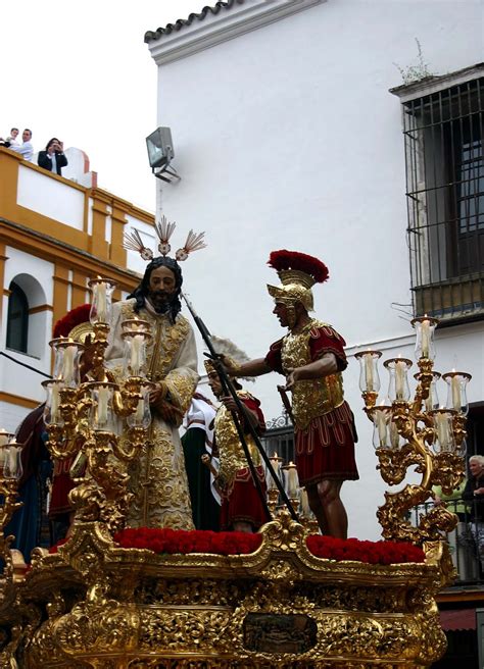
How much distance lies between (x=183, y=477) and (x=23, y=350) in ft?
38.9

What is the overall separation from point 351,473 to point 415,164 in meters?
5.66

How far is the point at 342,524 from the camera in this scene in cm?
713

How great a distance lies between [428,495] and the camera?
22.3 ft

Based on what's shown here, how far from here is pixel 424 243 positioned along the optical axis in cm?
1199

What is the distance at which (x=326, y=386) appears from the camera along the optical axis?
7.38m

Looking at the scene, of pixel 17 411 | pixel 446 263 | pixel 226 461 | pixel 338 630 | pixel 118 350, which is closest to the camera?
pixel 338 630

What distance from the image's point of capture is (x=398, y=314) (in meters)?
12.0

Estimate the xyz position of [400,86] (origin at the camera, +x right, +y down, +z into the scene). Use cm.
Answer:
(157, -246, 1223)

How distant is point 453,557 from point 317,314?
308 centimetres

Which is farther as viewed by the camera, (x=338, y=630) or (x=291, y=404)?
(x=291, y=404)

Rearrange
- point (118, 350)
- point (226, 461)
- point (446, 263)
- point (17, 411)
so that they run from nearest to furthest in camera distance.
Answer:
point (118, 350) → point (226, 461) → point (446, 263) → point (17, 411)

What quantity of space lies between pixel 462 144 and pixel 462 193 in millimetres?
500

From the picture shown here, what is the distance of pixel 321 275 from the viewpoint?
308 inches

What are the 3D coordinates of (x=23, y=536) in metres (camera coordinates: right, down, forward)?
(-1.50, 1.39, 8.49)

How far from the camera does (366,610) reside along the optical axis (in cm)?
630

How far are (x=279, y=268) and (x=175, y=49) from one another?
24.4ft

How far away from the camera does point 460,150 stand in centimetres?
1220

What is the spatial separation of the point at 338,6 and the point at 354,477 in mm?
7385

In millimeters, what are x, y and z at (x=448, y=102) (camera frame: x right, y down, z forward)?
(2013, -2262, 12047)

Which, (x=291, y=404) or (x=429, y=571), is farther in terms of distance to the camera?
(x=291, y=404)

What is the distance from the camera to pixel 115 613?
566cm

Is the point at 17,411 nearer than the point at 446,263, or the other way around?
the point at 446,263
